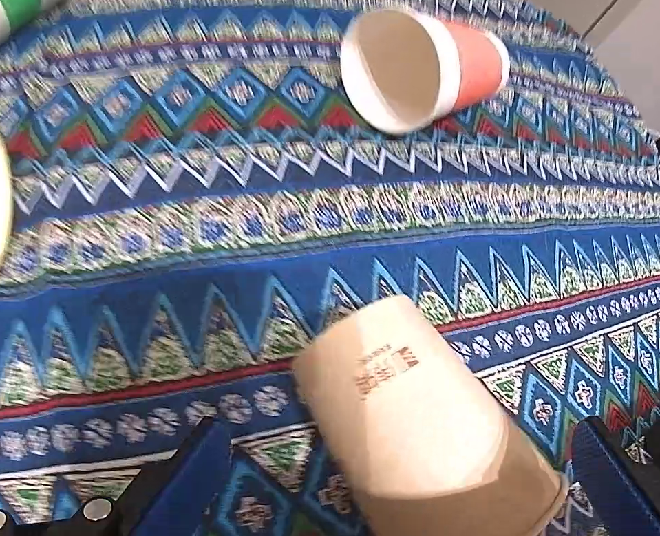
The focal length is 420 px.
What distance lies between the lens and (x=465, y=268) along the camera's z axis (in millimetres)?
209

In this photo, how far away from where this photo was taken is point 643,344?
0.224 meters

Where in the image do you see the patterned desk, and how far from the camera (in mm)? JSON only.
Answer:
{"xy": [261, 238], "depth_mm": 188}

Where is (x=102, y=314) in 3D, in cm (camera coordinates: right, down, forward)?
(-9.3, 1.7, 15.5)

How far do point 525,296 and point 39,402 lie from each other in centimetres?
23.9

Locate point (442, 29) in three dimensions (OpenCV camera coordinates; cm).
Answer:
(5.3, -12.5, 19.0)

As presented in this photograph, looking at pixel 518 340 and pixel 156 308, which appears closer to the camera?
pixel 156 308

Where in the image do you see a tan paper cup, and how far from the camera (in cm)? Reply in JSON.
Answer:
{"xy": [427, 452], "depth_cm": 10.5}

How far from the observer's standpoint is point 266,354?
16.6 cm

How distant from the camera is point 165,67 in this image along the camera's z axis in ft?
0.722

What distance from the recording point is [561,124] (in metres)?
0.304

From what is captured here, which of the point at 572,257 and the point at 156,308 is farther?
the point at 572,257

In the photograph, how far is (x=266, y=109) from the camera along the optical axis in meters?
0.222

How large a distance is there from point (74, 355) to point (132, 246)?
0.052 meters

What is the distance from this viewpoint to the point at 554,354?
0.202 meters

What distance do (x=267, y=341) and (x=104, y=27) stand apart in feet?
0.792

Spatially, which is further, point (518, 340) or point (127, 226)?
point (518, 340)

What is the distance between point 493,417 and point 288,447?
0.079 m

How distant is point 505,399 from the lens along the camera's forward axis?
18.1 cm
